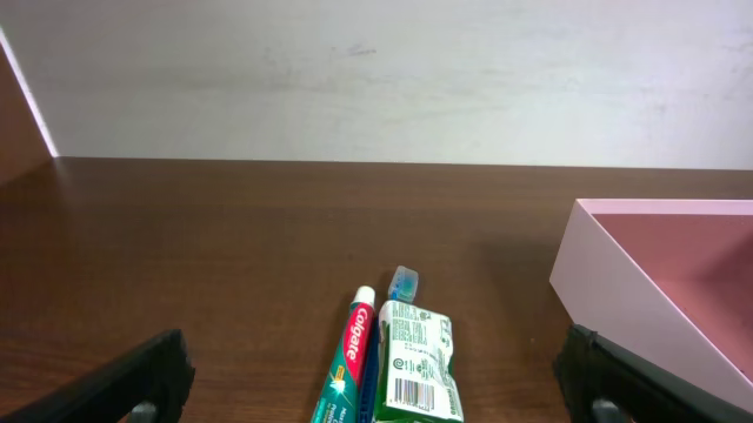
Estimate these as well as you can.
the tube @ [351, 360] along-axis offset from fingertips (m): 0.12
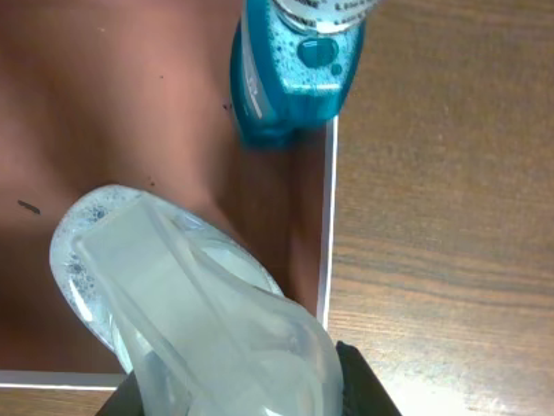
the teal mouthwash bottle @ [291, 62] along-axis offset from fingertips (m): 0.08
